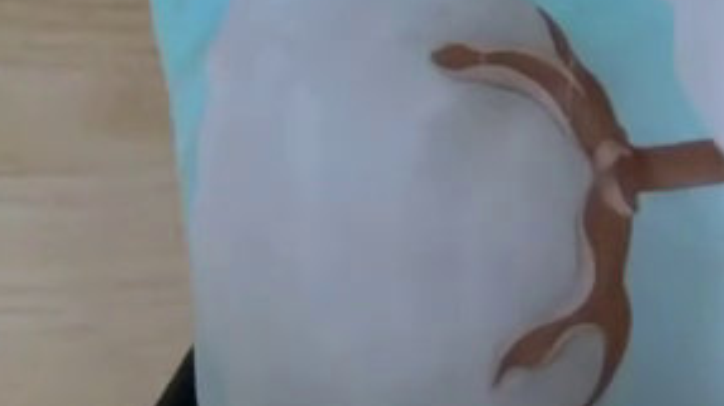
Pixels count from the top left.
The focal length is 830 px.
I want to know how far the point at x=21, y=303 is from the point at x=71, y=359. Answer in m. Roughly is fine.
0.02m
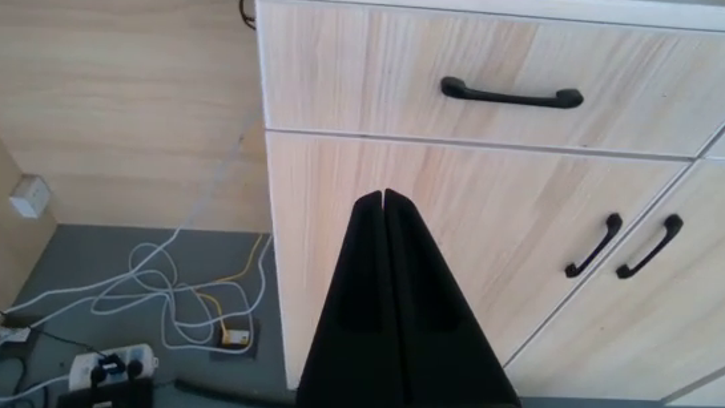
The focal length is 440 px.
I want to know how far the point at x=617, y=270 is from the cabinet doors at x=486, y=227. Answer in m. Roughly is fine.
0.22m
